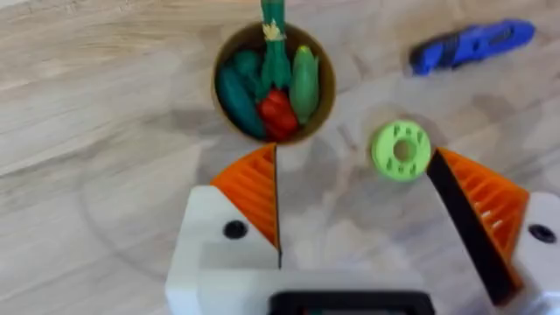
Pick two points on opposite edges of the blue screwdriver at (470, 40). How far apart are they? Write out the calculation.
Actual size ≈ 5.8 cm
Edge pixels: (466, 28), (477, 61)
Size in pixels = sqrt((477 - 466)^2 + (61 - 28)^2) = 35 px
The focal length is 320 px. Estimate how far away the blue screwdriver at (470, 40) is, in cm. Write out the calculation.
Distance from the camera = focal length * actual size / size in pixels = 320 * 5.8 / 35 = 53.0 cm
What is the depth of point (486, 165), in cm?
52.3
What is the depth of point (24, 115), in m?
0.393
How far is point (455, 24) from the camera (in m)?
0.538
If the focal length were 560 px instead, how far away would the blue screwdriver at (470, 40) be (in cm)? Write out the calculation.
Distance from the camera = focal length * actual size / size in pixels = 560 * 5.8 / 35 = 92.8 cm
